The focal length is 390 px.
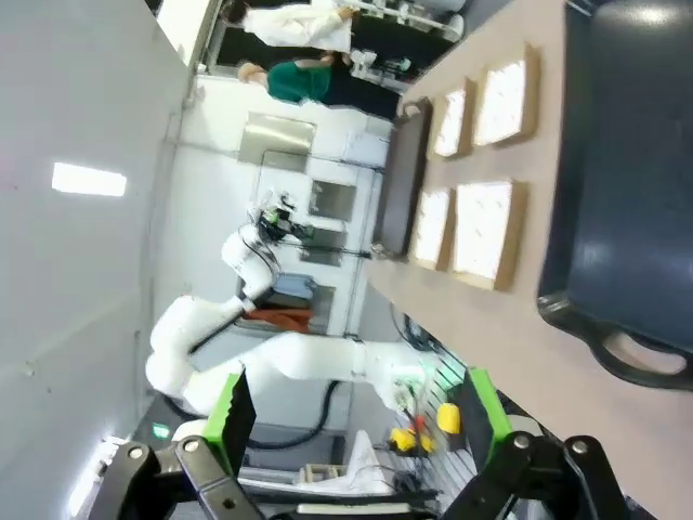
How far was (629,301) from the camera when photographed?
269 mm

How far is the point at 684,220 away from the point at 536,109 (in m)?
0.270

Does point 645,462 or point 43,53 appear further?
point 43,53

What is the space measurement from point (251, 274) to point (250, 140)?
3419 millimetres

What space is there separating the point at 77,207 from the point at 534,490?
113.55 inches

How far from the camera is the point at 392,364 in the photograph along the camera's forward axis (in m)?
0.980

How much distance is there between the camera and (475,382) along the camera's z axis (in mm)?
118

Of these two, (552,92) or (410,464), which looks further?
(410,464)

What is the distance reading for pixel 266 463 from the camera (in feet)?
13.863

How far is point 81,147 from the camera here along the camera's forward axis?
2.105 meters

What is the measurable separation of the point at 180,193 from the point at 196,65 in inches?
59.09

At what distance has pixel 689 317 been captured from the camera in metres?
0.207

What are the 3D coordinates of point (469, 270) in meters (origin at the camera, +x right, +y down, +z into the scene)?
(0.169, 0.002, 0.548)

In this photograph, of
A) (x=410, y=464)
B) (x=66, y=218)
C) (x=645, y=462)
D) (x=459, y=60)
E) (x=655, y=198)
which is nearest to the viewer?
(x=645, y=462)

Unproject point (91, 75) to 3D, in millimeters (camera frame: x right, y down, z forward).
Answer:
(-1707, -1268, 1958)

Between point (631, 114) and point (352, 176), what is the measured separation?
4166mm

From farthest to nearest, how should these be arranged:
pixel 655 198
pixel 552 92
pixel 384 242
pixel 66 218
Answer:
pixel 66 218 → pixel 384 242 → pixel 552 92 → pixel 655 198

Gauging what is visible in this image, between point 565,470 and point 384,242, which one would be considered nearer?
point 565,470

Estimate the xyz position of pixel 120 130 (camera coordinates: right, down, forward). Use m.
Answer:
(-1.826, -1.092, 2.609)

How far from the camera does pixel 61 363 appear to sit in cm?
213.9

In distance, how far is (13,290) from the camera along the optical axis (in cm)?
157.7

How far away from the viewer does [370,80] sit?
2.843m

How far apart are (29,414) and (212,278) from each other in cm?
259.8
